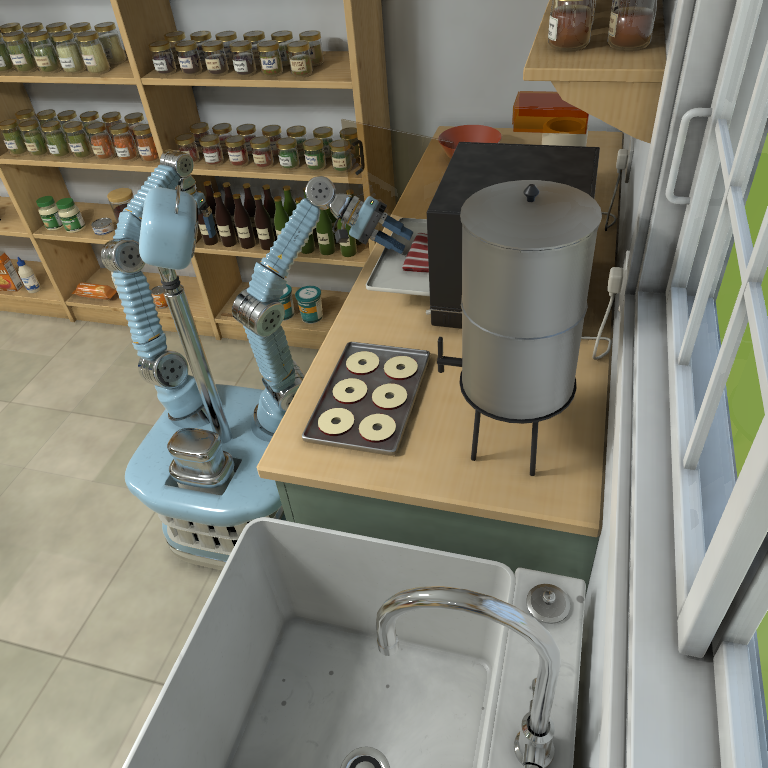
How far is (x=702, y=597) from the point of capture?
0.570m

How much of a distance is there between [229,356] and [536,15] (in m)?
1.769

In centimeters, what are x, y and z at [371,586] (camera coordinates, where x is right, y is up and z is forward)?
(-2.4, -38.2, 127.9)

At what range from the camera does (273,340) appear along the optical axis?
1.704 metres

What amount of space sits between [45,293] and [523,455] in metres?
2.803

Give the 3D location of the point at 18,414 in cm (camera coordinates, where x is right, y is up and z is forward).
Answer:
(-151.0, -12.6, 280.2)

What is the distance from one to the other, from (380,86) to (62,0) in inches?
49.46

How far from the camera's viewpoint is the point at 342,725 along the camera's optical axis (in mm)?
1262

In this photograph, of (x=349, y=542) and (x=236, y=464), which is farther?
(x=236, y=464)

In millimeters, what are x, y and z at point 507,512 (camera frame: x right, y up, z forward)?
(212, -220, 1162)

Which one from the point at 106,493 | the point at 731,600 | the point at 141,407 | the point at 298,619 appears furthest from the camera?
the point at 141,407

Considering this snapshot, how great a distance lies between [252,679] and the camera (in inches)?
51.20

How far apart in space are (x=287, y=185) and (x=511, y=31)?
966mm

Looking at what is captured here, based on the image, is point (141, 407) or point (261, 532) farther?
point (141, 407)

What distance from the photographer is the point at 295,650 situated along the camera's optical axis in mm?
1377

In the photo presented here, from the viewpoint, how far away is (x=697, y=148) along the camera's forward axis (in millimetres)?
897

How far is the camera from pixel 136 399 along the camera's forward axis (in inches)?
110.78

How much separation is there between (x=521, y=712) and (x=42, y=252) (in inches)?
112.87

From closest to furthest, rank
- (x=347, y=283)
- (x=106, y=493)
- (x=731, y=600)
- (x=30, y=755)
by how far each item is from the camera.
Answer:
(x=731, y=600) → (x=30, y=755) → (x=106, y=493) → (x=347, y=283)

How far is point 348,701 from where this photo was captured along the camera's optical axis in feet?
4.243

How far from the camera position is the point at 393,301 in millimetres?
1636

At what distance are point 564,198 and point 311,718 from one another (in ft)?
3.358

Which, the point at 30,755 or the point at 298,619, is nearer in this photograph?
the point at 298,619
